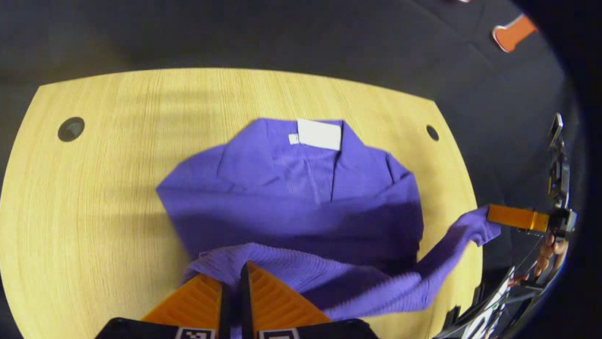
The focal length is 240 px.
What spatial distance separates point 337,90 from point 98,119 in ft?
1.63

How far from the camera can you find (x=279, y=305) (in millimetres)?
93

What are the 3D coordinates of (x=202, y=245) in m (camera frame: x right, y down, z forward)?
(-0.127, 0.118, 0.277)

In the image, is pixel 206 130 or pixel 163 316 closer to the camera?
pixel 163 316

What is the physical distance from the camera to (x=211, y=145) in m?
0.34

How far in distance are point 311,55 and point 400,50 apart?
0.20m

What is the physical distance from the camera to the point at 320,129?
16.81 inches

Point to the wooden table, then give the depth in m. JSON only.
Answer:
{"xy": [97, 198], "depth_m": 0.244}

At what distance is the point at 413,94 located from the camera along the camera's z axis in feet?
2.06

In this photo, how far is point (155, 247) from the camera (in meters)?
0.26

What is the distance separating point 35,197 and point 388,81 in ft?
2.67

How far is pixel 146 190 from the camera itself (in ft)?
0.92

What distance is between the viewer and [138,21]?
223 millimetres

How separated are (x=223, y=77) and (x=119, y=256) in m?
0.41

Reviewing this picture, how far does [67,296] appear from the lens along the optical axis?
154mm

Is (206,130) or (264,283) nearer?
(264,283)

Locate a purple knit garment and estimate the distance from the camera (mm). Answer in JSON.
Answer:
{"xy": [294, 198], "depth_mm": 362}

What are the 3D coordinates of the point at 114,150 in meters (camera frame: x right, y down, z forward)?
(-0.286, -0.037, 0.279)

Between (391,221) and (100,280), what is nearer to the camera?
(100,280)
